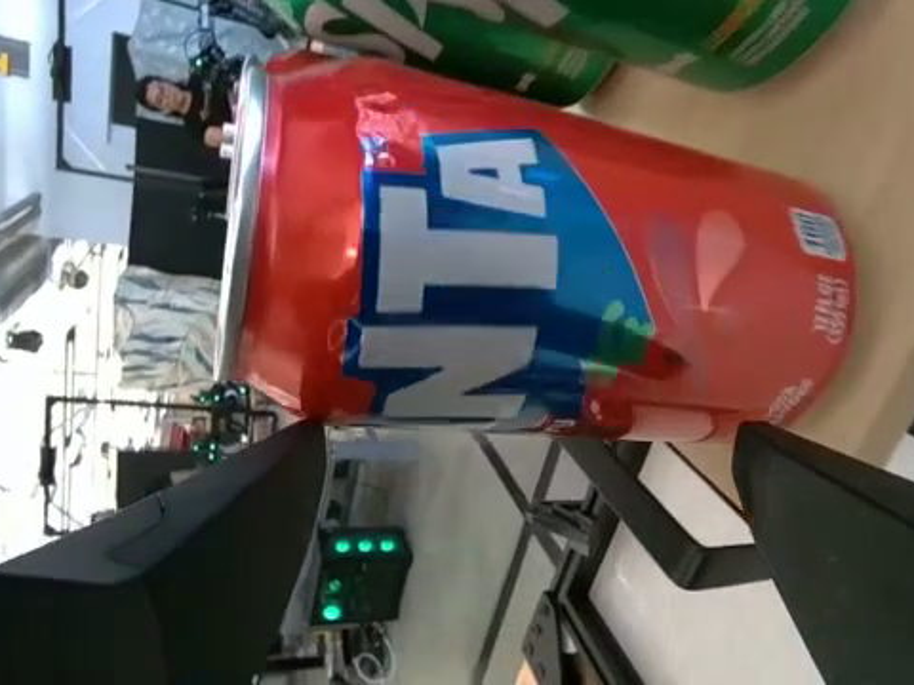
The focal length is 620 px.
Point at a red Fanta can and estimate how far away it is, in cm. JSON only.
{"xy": [511, 269], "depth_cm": 10.4}
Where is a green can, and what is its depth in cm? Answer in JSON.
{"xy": [459, 39], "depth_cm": 19.4}
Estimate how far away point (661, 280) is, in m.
0.113
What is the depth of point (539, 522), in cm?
44.8
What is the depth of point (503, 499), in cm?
250.4
